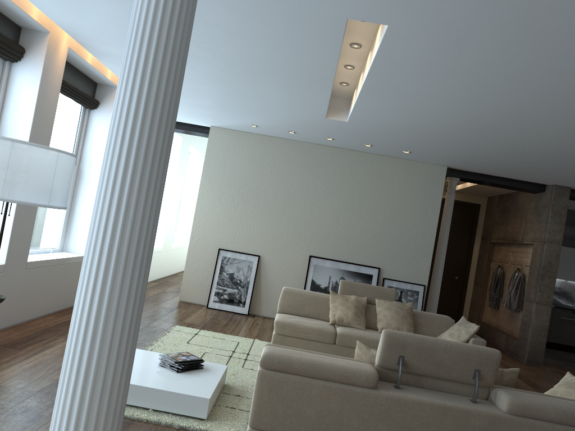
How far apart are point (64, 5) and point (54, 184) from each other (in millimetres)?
1926

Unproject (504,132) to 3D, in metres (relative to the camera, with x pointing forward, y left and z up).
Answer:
(5.64, -2.46, 0.94)

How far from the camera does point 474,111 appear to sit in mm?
5047

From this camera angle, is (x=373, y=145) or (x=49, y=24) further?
(x=373, y=145)

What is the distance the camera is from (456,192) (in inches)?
440

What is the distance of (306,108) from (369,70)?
70.2 inches

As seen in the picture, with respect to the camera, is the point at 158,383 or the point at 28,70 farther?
the point at 28,70

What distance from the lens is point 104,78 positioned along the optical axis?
6402 millimetres

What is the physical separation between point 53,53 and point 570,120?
5.16 m

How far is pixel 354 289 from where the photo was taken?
6.77 m

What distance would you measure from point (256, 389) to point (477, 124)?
3.90 meters

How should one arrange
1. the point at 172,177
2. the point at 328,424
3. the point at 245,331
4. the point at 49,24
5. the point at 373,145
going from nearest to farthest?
the point at 328,424 → the point at 49,24 → the point at 245,331 → the point at 373,145 → the point at 172,177

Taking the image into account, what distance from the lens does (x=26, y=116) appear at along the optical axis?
16.1ft

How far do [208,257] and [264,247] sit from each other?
0.96 meters

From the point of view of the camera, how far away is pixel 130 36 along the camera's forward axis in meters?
1.28

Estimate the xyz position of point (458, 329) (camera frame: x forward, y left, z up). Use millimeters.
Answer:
(6201, -2129, -1416)

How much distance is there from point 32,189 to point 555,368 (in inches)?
329

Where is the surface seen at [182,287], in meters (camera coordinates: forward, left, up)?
(8.33, 1.75, -1.21)

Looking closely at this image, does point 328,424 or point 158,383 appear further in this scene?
point 158,383

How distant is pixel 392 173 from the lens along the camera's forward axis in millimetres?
8306

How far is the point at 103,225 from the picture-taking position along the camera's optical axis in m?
1.24

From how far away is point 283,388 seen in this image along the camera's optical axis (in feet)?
10.2

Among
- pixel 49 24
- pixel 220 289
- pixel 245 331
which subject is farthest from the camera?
pixel 220 289
